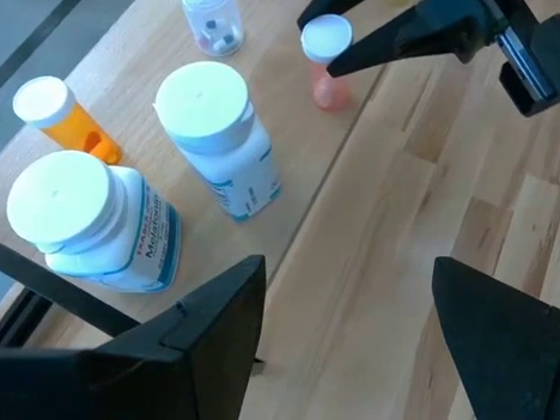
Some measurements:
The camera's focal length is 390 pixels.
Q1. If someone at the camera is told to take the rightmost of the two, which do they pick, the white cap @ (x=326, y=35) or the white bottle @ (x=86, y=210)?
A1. The white cap

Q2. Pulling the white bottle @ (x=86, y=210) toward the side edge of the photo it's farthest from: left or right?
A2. Right

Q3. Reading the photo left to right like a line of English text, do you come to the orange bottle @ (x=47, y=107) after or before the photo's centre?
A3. Before

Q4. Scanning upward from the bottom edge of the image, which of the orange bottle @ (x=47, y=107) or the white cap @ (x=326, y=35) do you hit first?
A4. The orange bottle

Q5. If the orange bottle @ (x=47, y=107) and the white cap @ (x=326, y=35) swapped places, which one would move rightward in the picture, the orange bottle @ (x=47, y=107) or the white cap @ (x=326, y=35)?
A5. The orange bottle

